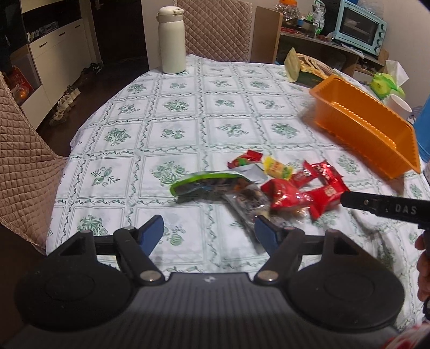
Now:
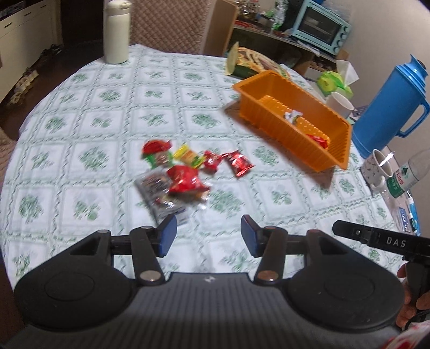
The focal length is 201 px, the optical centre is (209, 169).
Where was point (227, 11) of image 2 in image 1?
[271, 19]
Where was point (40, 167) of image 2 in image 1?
[102, 183]
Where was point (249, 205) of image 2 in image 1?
[343, 218]
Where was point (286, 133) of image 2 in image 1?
[364, 139]
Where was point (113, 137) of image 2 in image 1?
[191, 149]
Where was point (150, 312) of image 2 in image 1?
on the gripper
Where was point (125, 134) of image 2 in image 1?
[204, 146]
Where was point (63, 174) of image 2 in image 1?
[133, 191]
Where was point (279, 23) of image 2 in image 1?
[320, 27]
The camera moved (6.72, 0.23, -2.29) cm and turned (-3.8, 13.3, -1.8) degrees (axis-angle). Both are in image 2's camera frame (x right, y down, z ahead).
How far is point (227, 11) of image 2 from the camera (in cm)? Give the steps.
In image 1: (271, 19)
Lens distortion: too large to triangulate
Depth by eye ≈ 84.3 cm
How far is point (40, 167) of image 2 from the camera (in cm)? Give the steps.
In image 1: (102, 183)
Lens distortion: too large to triangulate
Depth by eye ≈ 24.6 cm
